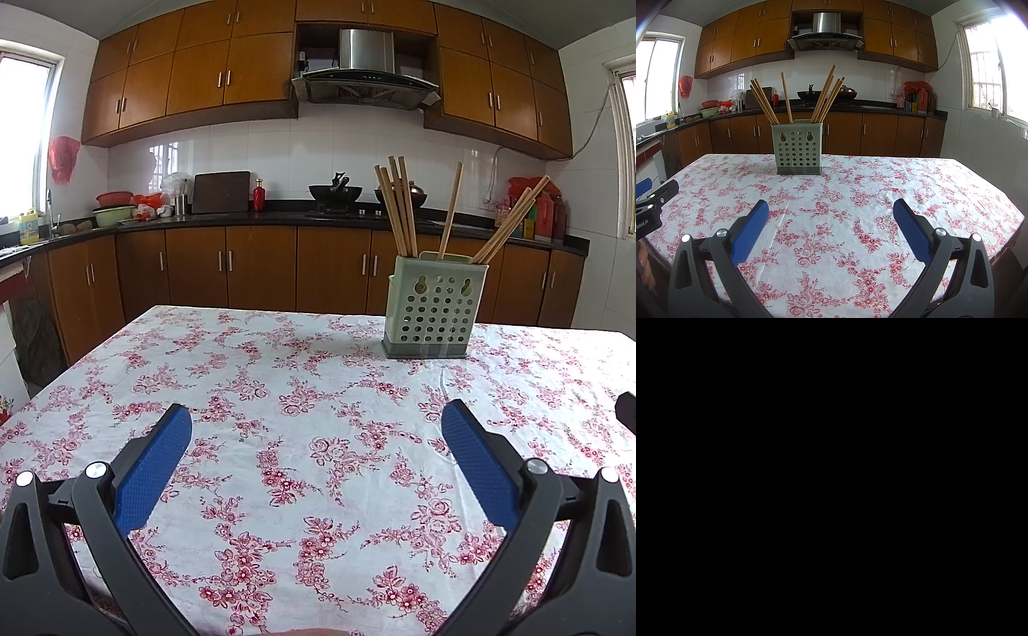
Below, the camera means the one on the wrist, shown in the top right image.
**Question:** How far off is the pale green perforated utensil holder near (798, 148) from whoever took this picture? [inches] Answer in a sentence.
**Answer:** In camera coordinates, the pale green perforated utensil holder near (798, 148) has a depth of 15.1 inches.

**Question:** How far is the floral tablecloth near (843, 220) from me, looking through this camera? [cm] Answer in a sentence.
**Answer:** In camera coordinates, the floral tablecloth near (843, 220) has a depth of 25.3 centimetres.

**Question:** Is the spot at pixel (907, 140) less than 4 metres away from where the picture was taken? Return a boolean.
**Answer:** true

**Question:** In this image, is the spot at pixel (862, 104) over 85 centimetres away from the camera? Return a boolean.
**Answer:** true

